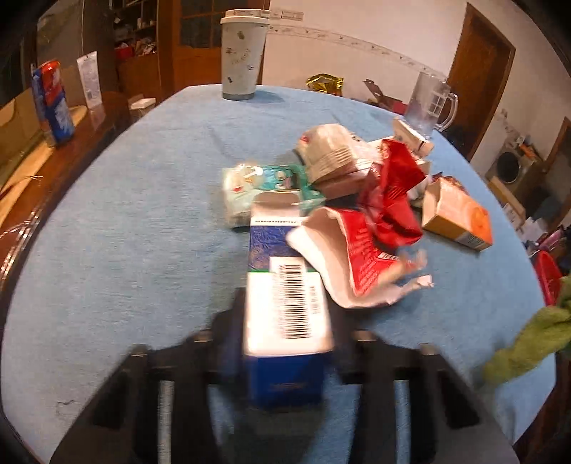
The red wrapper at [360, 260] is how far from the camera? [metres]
0.106 metres

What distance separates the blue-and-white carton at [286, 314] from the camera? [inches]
3.5 inches

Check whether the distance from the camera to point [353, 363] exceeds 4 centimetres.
Yes

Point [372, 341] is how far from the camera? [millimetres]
73 millimetres

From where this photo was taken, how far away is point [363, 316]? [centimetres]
13.0 centimetres

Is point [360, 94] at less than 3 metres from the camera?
Yes

